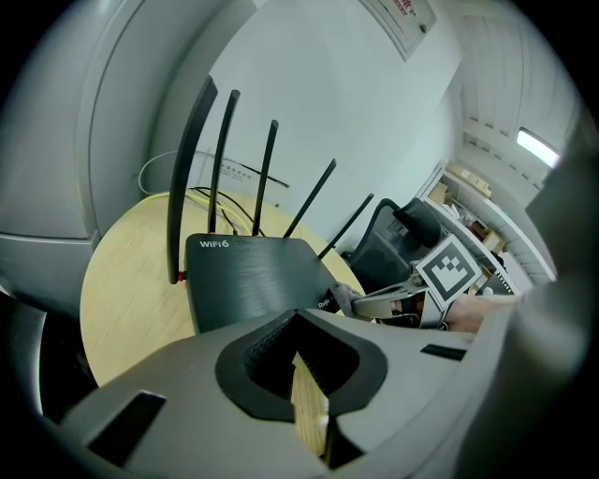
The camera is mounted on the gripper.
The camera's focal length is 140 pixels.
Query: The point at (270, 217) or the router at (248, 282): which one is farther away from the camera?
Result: The point at (270, 217).
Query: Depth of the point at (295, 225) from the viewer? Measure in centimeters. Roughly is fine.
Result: 31 cm.
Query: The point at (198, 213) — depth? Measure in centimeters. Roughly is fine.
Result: 26 cm.
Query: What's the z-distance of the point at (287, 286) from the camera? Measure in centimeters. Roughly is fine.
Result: 20 cm.
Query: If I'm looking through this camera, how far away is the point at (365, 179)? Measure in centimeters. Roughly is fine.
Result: 67 cm.
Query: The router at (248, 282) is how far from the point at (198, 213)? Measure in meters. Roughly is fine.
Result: 0.21 m.
